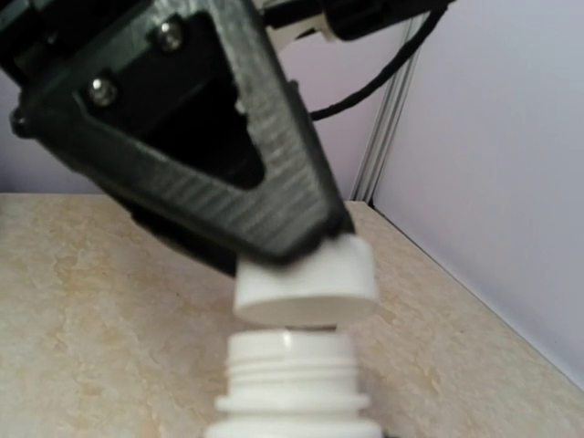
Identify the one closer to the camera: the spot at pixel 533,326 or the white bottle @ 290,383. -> the white bottle @ 290,383
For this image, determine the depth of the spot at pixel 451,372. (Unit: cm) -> approximately 51.5 centimetres
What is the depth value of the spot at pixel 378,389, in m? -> approximately 0.465 metres
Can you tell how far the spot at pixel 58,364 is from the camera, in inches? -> approximately 15.2 inches
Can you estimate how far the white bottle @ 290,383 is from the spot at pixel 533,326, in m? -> approximately 0.692 metres
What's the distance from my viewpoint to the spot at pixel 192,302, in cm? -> approximately 52.0 centimetres
